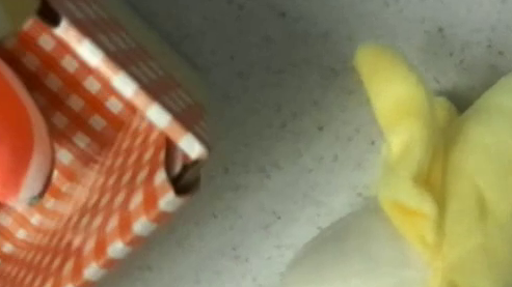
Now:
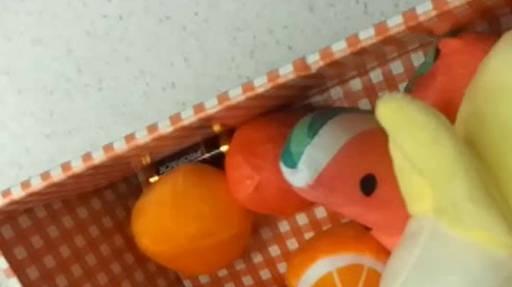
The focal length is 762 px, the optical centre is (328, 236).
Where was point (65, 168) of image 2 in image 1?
out of view
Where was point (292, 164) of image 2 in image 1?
out of view
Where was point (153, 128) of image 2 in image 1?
out of view
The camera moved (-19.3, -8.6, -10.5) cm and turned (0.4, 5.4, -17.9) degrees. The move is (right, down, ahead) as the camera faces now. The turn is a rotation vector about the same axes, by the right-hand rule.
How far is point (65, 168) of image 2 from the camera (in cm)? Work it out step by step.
Same point in image 1: out of view, so can't triangulate
Depth ≈ 30.7 cm
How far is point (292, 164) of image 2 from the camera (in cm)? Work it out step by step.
Same point in image 1: out of view, so can't triangulate
Depth ≈ 29.4 cm
